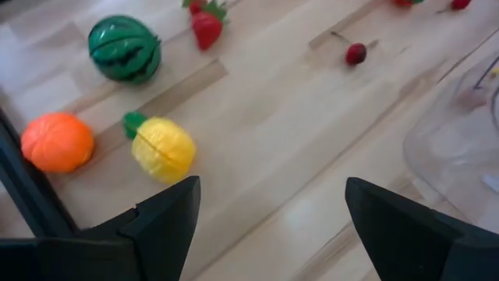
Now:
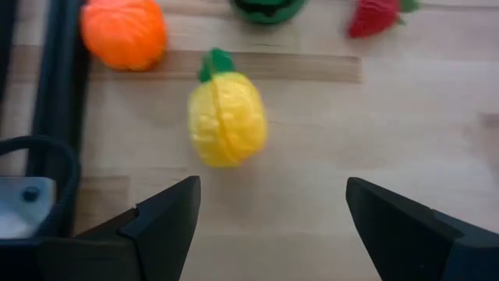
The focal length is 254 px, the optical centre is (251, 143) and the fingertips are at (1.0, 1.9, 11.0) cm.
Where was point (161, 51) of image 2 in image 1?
[92, 140]
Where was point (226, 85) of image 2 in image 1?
[147, 130]
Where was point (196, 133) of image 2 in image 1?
[150, 168]
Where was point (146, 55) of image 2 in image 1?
[84, 148]
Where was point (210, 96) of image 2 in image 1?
[143, 142]
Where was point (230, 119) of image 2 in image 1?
[163, 147]
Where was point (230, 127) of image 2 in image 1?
[166, 151]
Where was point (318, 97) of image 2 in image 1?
[209, 98]
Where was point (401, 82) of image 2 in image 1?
[251, 56]
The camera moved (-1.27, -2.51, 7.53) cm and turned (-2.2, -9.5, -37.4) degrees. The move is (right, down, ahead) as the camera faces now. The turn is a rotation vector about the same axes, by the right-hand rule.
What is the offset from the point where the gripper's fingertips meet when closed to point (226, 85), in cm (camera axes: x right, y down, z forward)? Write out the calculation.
Same point in image 1: (147, 130)
Lens distortion: small
Without the rotation = (147, 130) rotated by (2.2, 9.5, 37.4) degrees = (221, 76)
Shift in y = 76 - 85 = -9 px, too small to triangulate
Depth by eye ≈ 15.0 cm
Right of the camera = (x - centre x) * depth / focal length = (226 - 251) * 15.0 / 254 = -1.5 cm
Down from the camera = (y - centre y) * depth / focal length = (85 - 143) * 15.0 / 254 = -3.4 cm
From the fingertips = (right, down, depth) - fingertips = (-1.5, -3.4, 15.0) - (1.0, 1.9, 11.0) = (-2.5, -5.3, 4.0) cm
Would closing now pinch that exact spot? no
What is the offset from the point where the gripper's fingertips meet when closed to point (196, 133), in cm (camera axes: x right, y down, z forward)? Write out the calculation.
Same point in image 1: (150, 168)
Lens distortion: small
Without the rotation = (150, 168) rotated by (2.2, 9.5, 37.4) degrees = (202, 108)
Shift in y = 108 - 133 = -25 px
Pixels from centre = 108 - 143 = -35 px
Depth = (focal length * move down - pixels from centre * move ahead) / shift = (254 * (-2.51) - (-35) * 7.53) / (-25) = (-637.54 - (-263.55)) / (-25) = -373.99 / (-25) = 15.0 cm
Right of the camera = (x - centre x) * depth / focal length = (196 - 251) * 15.0 / 254 = -3.2 cm
Down from the camera = (y - centre y) * depth / focal length = (133 - 143) * 15.0 / 254 = -0.6 cm
From the fingertips = (right, down, depth) - fingertips = (-3.2, -0.6, 15.0) - (1.0, 1.9, 11.0) = (-4.2, -2.5, 4.0) cm
Would closing now pinch that exact spot? no
